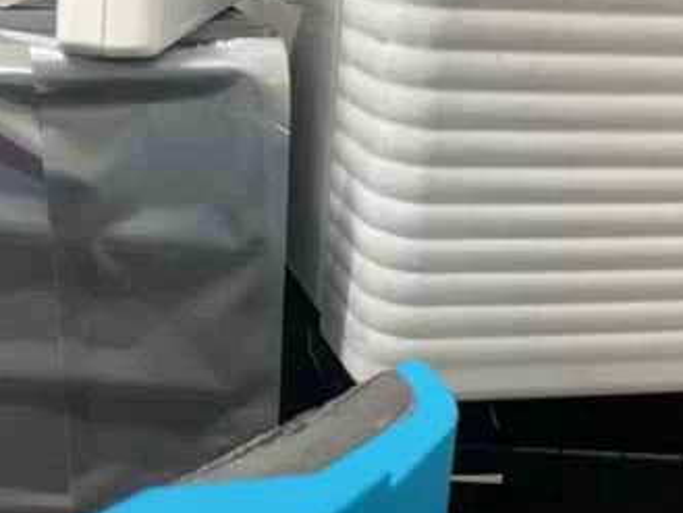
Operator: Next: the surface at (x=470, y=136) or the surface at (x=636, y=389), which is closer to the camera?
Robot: The surface at (x=470, y=136)
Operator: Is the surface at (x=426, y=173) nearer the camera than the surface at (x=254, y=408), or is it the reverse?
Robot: The surface at (x=426, y=173)
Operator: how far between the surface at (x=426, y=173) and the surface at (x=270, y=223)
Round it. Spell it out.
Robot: Four centimetres
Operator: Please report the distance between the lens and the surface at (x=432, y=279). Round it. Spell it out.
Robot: Nineteen centimetres
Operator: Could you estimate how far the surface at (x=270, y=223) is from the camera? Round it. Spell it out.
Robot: Twenty centimetres
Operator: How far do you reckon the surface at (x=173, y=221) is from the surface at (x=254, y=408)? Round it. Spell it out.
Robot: Five centimetres
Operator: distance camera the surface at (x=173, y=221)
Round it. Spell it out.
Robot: Twenty centimetres
